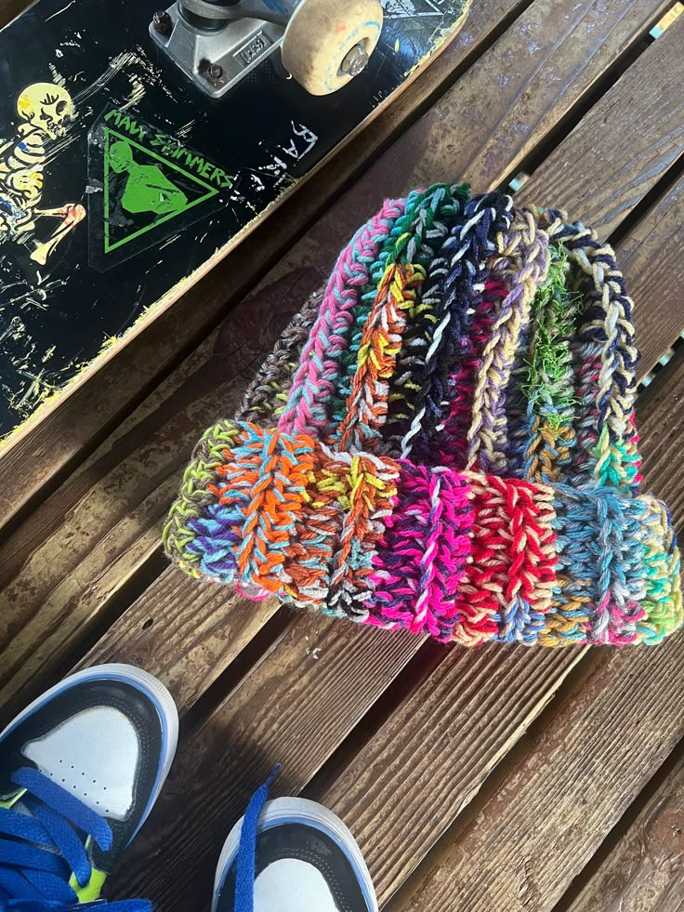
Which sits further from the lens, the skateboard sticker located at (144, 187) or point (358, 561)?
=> The skateboard sticker located at (144, 187).
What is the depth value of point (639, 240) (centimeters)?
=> 52.8 centimeters.
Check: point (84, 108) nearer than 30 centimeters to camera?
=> No.
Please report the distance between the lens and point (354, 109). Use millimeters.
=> 503 millimeters.
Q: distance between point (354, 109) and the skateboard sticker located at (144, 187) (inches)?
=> 5.0 inches.
